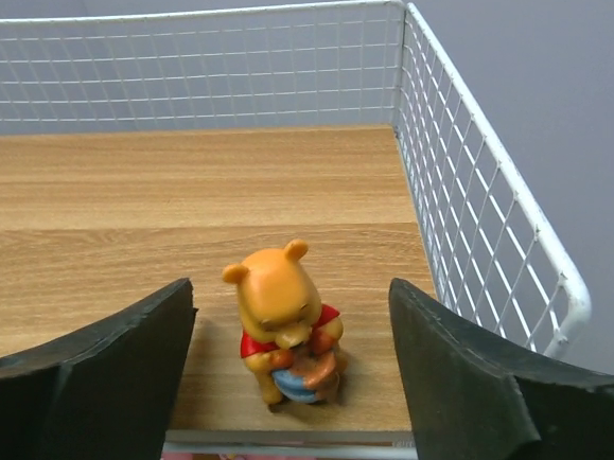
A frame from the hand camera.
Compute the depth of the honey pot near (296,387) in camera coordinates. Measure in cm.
Its depth is about 11.7 cm.

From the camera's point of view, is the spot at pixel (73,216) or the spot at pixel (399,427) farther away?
Farther: the spot at pixel (73,216)

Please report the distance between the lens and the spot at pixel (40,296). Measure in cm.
Estimated at 16.9 cm.

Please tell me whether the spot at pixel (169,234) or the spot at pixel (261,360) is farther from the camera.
The spot at pixel (169,234) is the more distant one.

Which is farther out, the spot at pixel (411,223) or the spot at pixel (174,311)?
The more distant is the spot at pixel (411,223).

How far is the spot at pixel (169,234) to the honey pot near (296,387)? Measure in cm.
Looks like 10.7 cm.

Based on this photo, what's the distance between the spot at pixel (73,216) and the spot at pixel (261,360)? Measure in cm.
Close to 14.4 cm.

